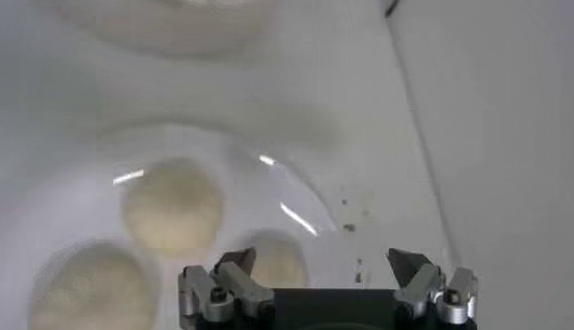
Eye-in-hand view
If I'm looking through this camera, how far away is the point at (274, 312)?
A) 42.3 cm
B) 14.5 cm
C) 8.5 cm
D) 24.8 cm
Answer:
B
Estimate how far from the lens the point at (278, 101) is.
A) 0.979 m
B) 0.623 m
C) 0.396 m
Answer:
C
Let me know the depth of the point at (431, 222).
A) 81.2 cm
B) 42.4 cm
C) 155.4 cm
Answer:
B
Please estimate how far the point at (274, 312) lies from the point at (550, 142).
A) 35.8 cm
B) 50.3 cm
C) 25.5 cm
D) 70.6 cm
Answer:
A
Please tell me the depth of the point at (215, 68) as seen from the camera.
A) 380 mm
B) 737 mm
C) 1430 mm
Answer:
A
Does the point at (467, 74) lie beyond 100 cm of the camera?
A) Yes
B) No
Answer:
B
